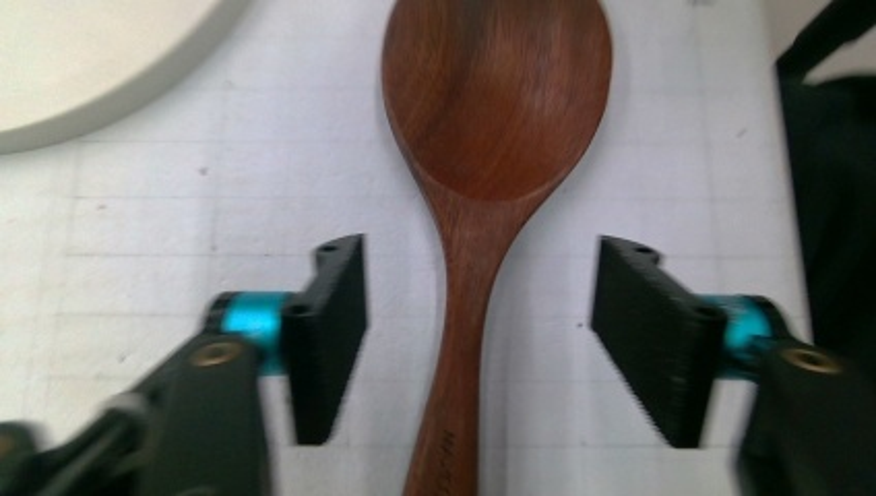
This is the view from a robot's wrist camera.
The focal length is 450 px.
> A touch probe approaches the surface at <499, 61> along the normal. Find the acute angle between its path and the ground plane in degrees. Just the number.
89
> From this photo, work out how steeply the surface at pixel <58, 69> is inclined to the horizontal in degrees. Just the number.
2
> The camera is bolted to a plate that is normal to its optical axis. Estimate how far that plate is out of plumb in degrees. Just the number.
81
